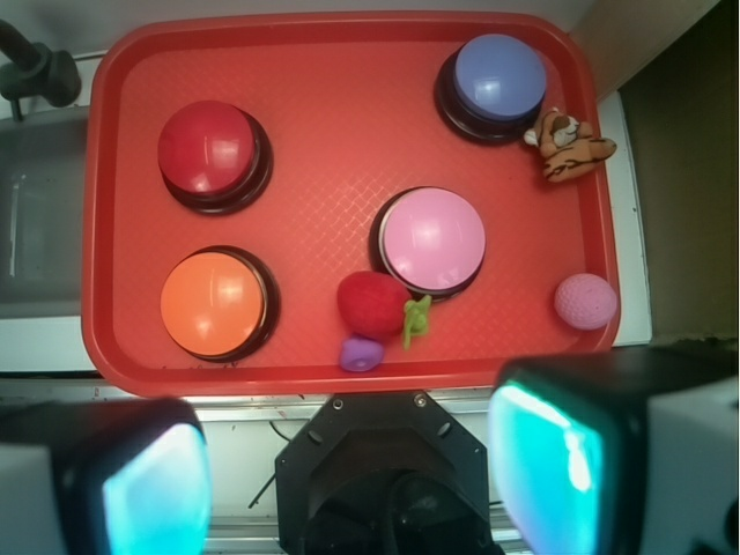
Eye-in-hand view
| point 443,367 distance from viewpoint (mm) | 285 |
| point 331,249 distance to camera (mm) | 299 |
| distance from camera to point 630,290 (mm) | 309 |
| depth of point 583,178 (mm) | 303 |
| point 125,302 camera distance (mm) | 292 |
| depth to point 102,140 (mm) | 293 |
